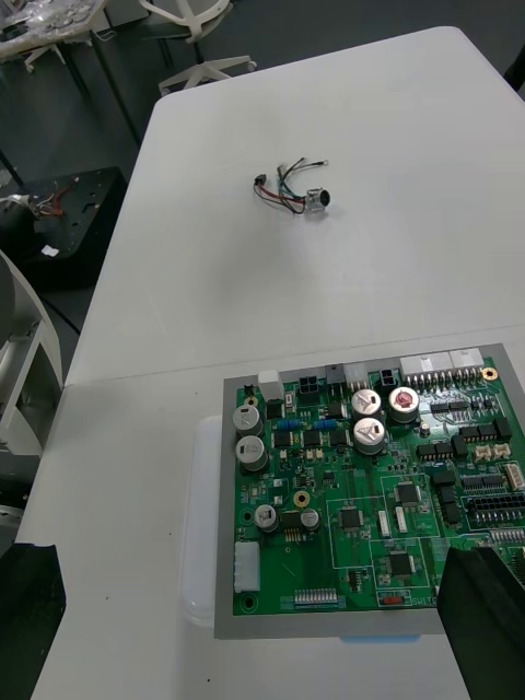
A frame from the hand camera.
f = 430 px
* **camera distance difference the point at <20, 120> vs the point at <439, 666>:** 3.046 meters
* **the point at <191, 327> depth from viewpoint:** 0.555 meters
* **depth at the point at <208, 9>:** 2.510 meters
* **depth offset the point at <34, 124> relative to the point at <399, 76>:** 2.377 meters
